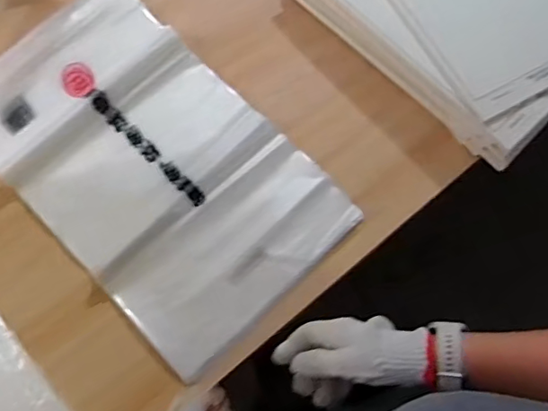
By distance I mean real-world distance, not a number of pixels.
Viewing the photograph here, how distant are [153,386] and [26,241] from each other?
227 millimetres

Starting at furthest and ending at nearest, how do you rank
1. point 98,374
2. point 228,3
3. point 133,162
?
point 228,3, point 133,162, point 98,374

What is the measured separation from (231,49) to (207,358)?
1.321 feet

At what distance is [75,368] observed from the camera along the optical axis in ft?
1.929

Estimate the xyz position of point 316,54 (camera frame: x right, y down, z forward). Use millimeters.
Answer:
(57, -202, 705)

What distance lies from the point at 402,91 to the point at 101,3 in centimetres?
42.1

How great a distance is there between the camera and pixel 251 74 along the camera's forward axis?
0.713 metres

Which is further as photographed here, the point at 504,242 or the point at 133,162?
the point at 504,242

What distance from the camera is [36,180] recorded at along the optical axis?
64.5 centimetres

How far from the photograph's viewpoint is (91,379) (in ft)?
1.930

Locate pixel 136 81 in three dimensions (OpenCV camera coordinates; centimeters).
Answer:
(-17.8, -16.0, 68.2)

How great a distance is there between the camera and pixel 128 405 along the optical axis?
587 millimetres

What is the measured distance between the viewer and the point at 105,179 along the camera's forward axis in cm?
64.7

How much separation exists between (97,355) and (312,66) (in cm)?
44.9

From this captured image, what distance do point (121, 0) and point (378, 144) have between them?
1.297 feet

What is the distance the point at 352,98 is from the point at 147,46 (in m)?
0.278

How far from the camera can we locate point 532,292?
1489mm

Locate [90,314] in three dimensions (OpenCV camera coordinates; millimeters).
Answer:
(-213, 126, 609)

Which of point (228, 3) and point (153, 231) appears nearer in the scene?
point (153, 231)

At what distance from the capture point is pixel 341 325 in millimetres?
502

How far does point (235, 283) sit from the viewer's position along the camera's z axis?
61.3 cm

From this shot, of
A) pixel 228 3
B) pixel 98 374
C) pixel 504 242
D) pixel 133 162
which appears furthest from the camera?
pixel 504 242

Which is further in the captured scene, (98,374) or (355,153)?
(355,153)
